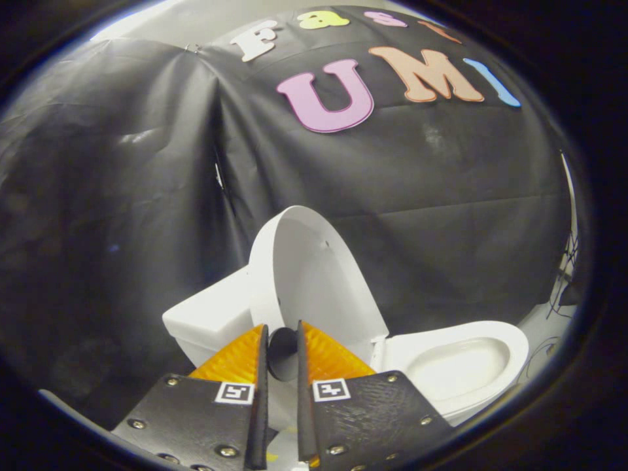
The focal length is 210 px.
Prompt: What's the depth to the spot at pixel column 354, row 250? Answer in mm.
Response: 717 millimeters

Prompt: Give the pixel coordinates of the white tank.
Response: column 209, row 313

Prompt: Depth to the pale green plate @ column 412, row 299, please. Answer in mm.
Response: can't see any pale green plate

